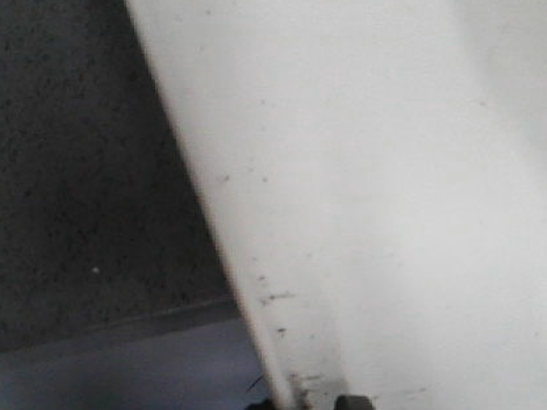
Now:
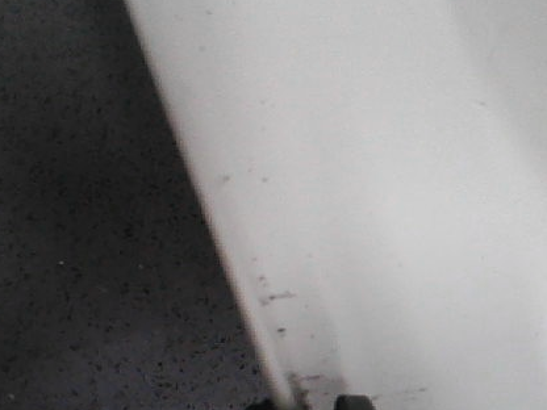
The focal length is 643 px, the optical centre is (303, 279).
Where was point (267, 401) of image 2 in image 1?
on the gripper
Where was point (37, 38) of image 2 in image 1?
out of view
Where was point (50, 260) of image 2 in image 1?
[74, 159]
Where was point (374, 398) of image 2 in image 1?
moved
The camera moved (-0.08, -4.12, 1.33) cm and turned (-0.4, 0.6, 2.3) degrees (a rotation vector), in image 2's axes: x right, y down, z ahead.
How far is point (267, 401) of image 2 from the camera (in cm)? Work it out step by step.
In image 1: it moves with the camera, so can't triangulate
Depth by eye ≈ 11.3 cm
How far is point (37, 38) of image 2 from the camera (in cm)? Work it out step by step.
In image 1: out of view, so can't triangulate
Depth by eye ≈ 28.0 cm
